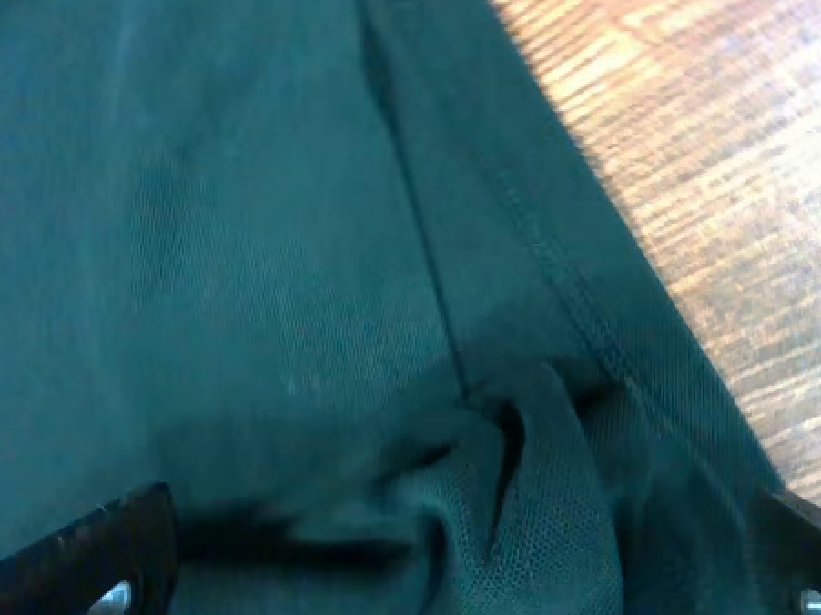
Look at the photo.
For alignment with the garment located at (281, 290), is a left correction of the hand required?

yes

In the wrist camera image, does the gripper need to move up or down to point straight at the garment?

up

How far ahead of the fingertips is the garment, measured along the gripper's pointing direction? [centimetres] Leave out the unit.

6.3

